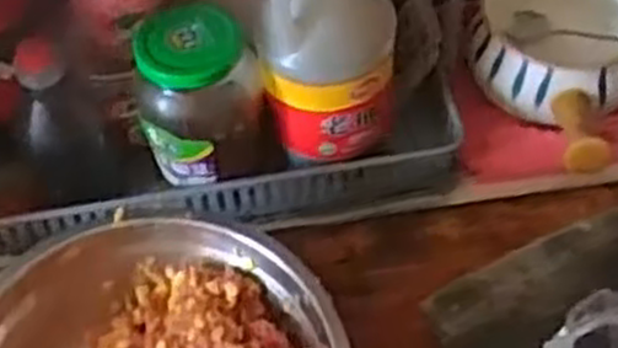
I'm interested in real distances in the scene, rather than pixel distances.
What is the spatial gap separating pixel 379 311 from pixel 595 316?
0.435 feet

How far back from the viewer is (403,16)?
0.70 metres

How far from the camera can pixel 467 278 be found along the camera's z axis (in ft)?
1.87

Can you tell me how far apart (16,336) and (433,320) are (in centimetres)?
23.4

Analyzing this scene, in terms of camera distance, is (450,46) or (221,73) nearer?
(221,73)

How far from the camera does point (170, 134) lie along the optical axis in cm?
59.0

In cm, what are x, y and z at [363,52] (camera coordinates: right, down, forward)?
(3.2, -7.3, 56.9)

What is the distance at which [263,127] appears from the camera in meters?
0.61

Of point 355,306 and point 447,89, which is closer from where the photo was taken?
point 355,306

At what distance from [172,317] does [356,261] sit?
4.84 inches

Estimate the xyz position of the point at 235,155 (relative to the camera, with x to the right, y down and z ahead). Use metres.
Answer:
(-0.047, -0.012, 0.611)

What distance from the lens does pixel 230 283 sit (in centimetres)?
53.7

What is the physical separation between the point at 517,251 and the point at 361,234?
0.10 metres

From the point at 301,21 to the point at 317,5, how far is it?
0.047 ft

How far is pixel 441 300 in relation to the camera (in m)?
0.57

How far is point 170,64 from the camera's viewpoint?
0.56 metres

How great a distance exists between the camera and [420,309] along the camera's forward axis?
0.57 meters

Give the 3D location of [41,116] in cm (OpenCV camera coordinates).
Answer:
(-16.6, -3.6, 58.9)

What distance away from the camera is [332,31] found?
0.56m

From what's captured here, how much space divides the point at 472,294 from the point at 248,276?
0.13m
